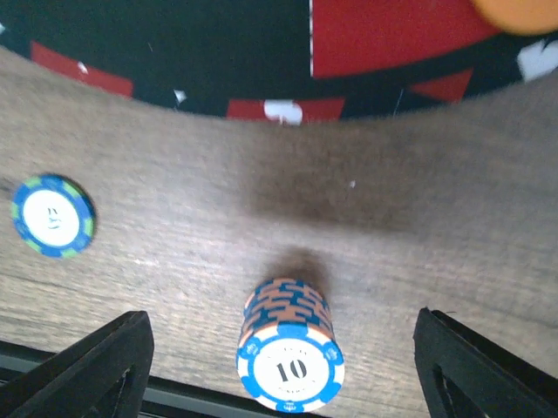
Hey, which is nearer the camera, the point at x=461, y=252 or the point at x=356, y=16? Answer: The point at x=356, y=16.
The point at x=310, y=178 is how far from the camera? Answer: 14.5 centimeters.
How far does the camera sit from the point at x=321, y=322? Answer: 13.0 centimeters.
